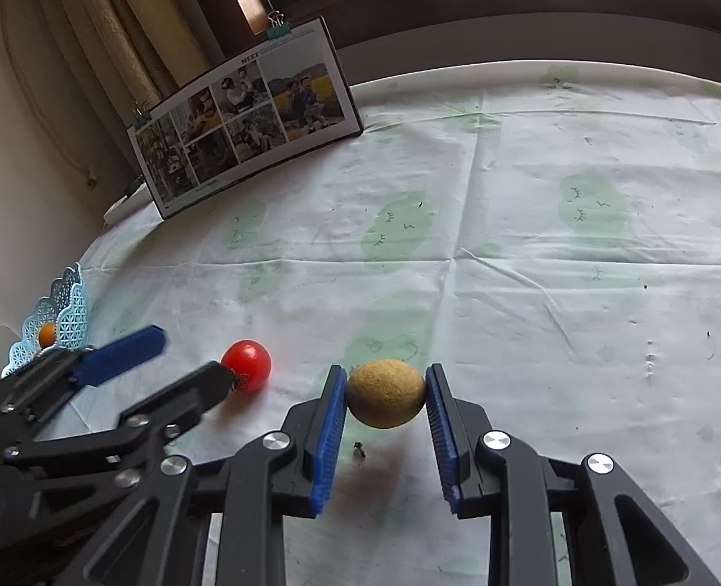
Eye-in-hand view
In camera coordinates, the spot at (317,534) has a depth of 4.5 in.
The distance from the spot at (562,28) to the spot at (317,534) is 29.4 in.
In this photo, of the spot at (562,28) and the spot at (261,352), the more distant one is the spot at (562,28).
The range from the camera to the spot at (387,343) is 6.4 in.
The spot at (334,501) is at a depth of 4.8 in.
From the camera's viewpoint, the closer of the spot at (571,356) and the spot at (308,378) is the spot at (571,356).
